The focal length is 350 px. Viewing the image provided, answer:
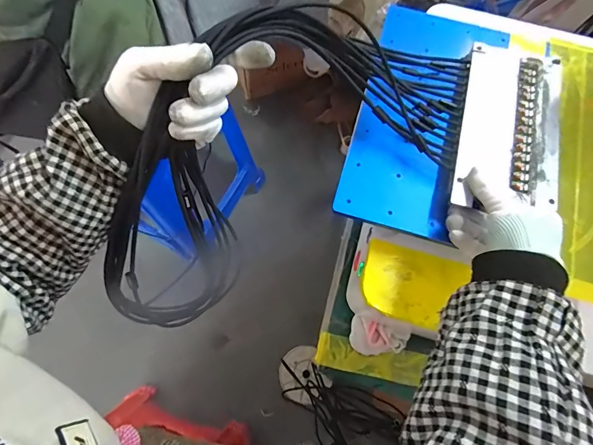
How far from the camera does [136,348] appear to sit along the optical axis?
0.818 metres

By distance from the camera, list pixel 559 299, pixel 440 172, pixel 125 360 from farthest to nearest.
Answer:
1. pixel 125 360
2. pixel 440 172
3. pixel 559 299

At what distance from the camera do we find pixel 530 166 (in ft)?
1.197

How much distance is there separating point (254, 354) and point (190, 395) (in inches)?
7.94

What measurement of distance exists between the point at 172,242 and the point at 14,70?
52.3 centimetres

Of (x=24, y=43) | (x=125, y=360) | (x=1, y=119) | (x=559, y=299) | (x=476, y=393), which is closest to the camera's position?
(x=476, y=393)

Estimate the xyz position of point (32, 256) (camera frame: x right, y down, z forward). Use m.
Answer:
(-0.227, 0.029, 0.301)

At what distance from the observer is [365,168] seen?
391 mm

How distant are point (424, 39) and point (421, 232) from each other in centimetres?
25.5

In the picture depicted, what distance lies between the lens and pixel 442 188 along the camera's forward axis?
1.235 ft

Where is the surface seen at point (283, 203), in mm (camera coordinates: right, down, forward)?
(-43, -62, 1166)

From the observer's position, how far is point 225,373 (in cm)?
98.9

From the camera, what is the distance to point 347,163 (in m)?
0.392

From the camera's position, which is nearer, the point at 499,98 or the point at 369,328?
the point at 499,98

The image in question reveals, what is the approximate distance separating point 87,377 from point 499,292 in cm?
83.3

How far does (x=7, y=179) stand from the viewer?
274 millimetres

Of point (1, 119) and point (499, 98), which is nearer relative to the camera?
point (499, 98)

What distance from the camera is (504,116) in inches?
15.06

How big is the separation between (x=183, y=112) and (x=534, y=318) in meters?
0.274

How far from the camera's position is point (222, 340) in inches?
41.24

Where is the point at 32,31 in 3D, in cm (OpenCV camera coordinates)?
(-31.2, -22.6, 41.5)

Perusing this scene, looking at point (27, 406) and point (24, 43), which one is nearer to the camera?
point (27, 406)

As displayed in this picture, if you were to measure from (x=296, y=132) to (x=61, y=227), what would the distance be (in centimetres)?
100.2
